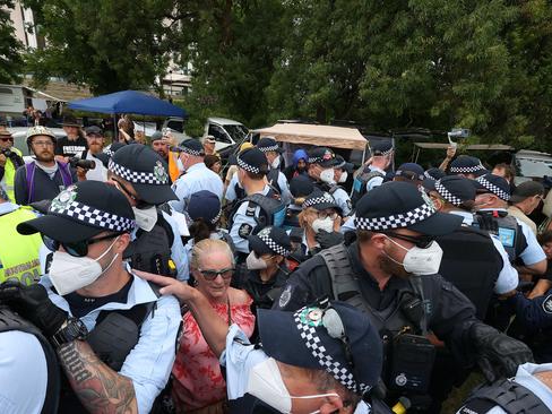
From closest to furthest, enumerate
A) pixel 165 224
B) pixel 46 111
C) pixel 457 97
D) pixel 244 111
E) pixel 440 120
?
pixel 165 224, pixel 457 97, pixel 440 120, pixel 244 111, pixel 46 111

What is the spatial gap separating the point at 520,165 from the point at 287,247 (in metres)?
10.2

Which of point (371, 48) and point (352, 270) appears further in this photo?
point (371, 48)

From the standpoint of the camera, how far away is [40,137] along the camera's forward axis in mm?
4559

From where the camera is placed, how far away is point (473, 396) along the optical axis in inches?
61.6

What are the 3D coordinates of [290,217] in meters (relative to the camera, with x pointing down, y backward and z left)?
(0.13, -4.72, -0.17)

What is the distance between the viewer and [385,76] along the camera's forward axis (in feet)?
39.5

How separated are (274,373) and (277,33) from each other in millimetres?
16669

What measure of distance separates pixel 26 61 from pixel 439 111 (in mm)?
21665

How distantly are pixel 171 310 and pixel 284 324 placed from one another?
23.9 inches

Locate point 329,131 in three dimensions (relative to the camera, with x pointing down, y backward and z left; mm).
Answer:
(-1976, -10134, -1408)

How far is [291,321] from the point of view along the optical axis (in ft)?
4.86

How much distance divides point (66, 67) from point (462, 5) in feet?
61.2

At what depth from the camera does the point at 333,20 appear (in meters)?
13.5

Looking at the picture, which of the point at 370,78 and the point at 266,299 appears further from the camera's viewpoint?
the point at 370,78

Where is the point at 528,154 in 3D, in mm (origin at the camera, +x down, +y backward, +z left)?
(-1550, -11495, -7450)

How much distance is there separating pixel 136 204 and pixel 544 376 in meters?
2.41

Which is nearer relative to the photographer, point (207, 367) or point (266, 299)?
point (207, 367)

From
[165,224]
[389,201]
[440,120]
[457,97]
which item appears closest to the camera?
[389,201]

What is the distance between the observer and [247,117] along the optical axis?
57.2ft

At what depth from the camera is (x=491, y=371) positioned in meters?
1.92

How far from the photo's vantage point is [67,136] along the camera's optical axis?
701 centimetres

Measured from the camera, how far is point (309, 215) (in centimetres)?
394
